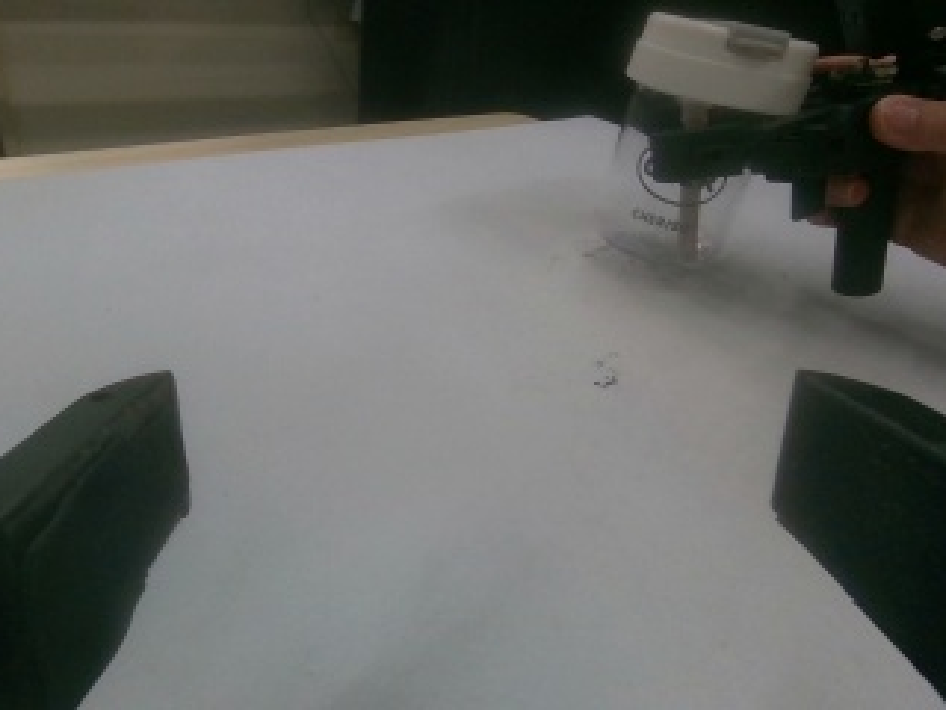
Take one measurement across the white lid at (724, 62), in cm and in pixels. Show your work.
True size: about 7.5 cm
Edges: (638, 45), (809, 80)
Size in the image = sqrt((809 - 638)^2 + (80 - 45)^2) = 175 px
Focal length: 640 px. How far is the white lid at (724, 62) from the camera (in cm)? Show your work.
Distance = focal length * true size / size in the image = 640 * 7.5 / 175 = 27.4 cm
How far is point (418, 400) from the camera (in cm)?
23.6
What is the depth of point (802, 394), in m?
0.089
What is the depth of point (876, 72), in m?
0.279
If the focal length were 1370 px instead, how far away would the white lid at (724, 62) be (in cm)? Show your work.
Distance = focal length * true size / size in the image = 1370 * 7.5 / 175 = 58.7 cm
